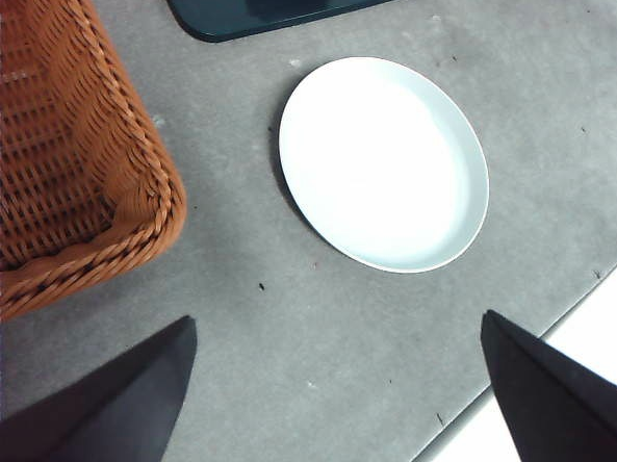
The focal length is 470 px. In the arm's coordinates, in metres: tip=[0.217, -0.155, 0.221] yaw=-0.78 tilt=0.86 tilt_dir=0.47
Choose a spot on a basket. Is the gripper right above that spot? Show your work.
Basket: at (72, 161)
Spot straight below the gripper: (234, 393)
Gap right in the image ≈ -0.115 m
Gap up in the image ≈ 0.133 m
Image right, in the arm's axes = (cos(yaw), sin(yaw)) = (cos(-0.78), sin(-0.78)) = (0.711, -0.703)
Image up, in the arm's axes = (-sin(yaw), cos(yaw)) = (0.703, 0.711)
Move = gap right * image right + gap up * image up = -0.115 * (0.711, -0.703) + 0.133 * (0.703, 0.711) = (0.012, 0.175) m
Goal = tip + move = (0.217, -0.155) + (0.012, 0.175) = (0.229, 0.020) m
Distance to move = sqrt(0.012^2 + 0.175^2) = 0.175 m
Lined up (within 0.02 m)? 0.175 >= 0.02, so no
